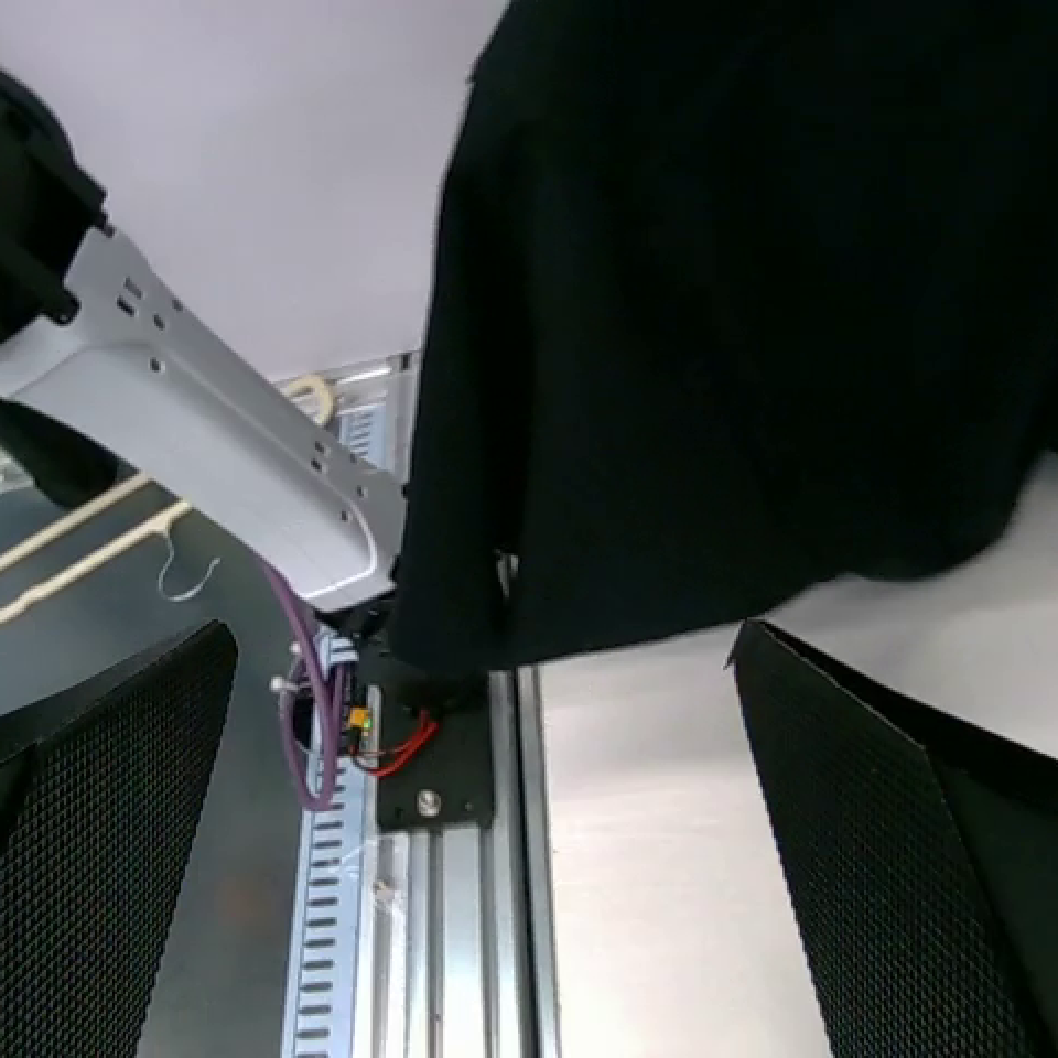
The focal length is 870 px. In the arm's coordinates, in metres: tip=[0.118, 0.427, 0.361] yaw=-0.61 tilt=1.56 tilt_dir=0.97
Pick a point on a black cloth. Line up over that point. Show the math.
Black cloth: pixel (920, 309)
Spot straight below the gripper: (670, 1004)
Offset right in the image ≈ 0.159 m
Offset up in the image ≈ 0.240 m
Image right, in the arm's axes = (cos(yaw), sin(yaw)) = (cos(-0.61), sin(-0.61)) = (0.820, -0.573)
Image up, in the arm's axes = (-sin(yaw), cos(yaw)) = (0.573, 0.820)
Move = offset right · image right + offset up · image up = 0.159 · (0.820, -0.573) + 0.240 · (0.573, 0.820) = (0.268, 0.106) m
Target = tip + move = (0.118, 0.427) + (0.268, 0.106) = (0.386, 0.533) m
Length of the move = √(0.268² + 0.106²) = 0.288 m
Lined up before moving (within 0.02 m)? 0.288 ≥ 0.02, so no
